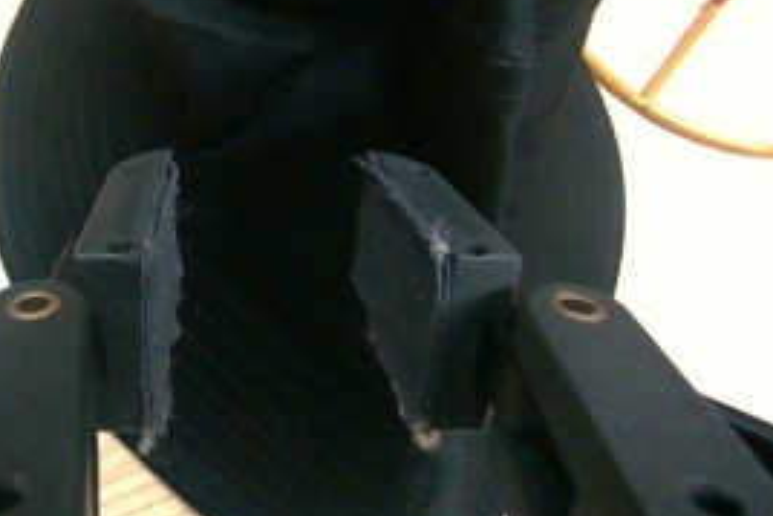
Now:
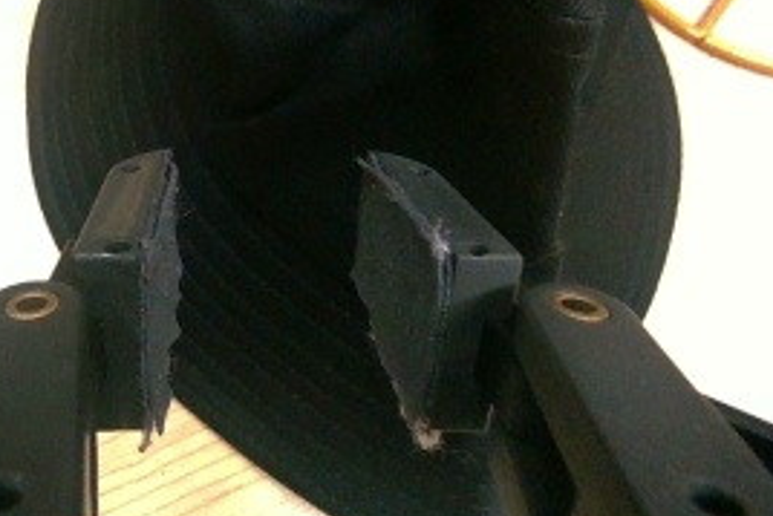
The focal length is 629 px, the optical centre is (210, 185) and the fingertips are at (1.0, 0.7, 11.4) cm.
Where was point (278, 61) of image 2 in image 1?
[231, 94]
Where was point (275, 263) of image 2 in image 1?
[225, 300]
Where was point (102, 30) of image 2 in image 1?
[68, 60]
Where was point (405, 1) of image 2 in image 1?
[356, 43]
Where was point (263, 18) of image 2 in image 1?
[222, 52]
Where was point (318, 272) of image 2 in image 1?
[265, 311]
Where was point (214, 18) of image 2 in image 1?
[175, 50]
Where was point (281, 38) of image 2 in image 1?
[238, 72]
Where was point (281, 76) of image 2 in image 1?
[234, 109]
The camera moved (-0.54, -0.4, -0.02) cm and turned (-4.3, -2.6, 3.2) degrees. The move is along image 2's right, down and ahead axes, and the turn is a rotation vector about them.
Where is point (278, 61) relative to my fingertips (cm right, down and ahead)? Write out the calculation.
Match in image 1: (231, 94)
Lens distortion: small
Without the rotation = (231, 94) rotated by (4.3, 2.6, -3.2) degrees = (254, 43)
Shift in x = 254 - 278 = -24 px
Pixels from centre = 254 - 210 = 44 px
Depth = (focal length * move right - pixels from centre * move ahead) / shift = (629 * (-0.54) - 44 * (-0.02)) / (-24) = (-339.66 - (-0.88)) / (-24) = -338.78 / (-24) = 14.1 cm
Right of the camera = (x - centre x) * depth / focal length = (278 - 210) * 14.1 / 629 = 1.5 cm
Down from the camera = (y - centre y) * depth / focal length = (61 - 185) * 14.1 / 629 = -2.8 cm
From the fingertips = (right, down, depth) - fingertips = (1.5, -2.8, 14.1) - (1.0, 0.7, 11.4) = (0.5, -3.5, 2.7) cm
Between the fingers? no
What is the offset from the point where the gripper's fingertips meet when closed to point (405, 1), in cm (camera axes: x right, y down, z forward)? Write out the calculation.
Match in image 1: (356, 43)
Lens distortion: small
Without the rotation = (356, 43) rotated by (4.3, 2.6, -3.2) degrees = (380, -19)
Shift in x = 380 - 405 = -25 px
Pixels from centre = 380 - 210 = 170 px
Depth = (focal length * move right - pixels from centre * move ahead) / shift = (629 * (-0.54) - 170 * (-0.02)) / (-25) = (-339.66 - (-3.4)) / (-25) = -336.26 / (-25) = 13.5 cm
Right of the camera = (x - centre x) * depth / focal length = (405 - 210) * 13.5 / 629 = 4.2 cm
Down from the camera = (y - centre y) * depth / focal length = (1 - 185) * 13.5 / 629 = -3.9 cm
From the fingertips = (right, down, depth) - fingertips = (4.2, -3.9, 13.5) - (1.0, 0.7, 11.4) = (3.2, -4.6, 2.1) cm
Between the fingers? no
